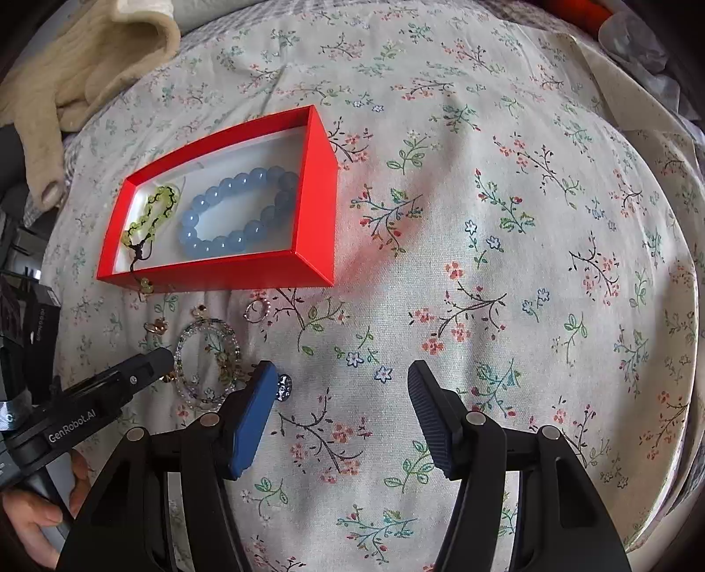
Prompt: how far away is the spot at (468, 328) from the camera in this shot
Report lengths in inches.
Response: 5.6in from the camera.

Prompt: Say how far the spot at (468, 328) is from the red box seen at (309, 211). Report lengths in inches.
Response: The distance is about 4.2in.

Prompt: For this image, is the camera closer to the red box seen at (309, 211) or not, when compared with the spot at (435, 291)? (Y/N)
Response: Y.

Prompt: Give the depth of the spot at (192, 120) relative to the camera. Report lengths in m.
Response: It's roughly 0.253m from the lens.

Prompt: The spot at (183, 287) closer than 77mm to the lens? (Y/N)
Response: N.

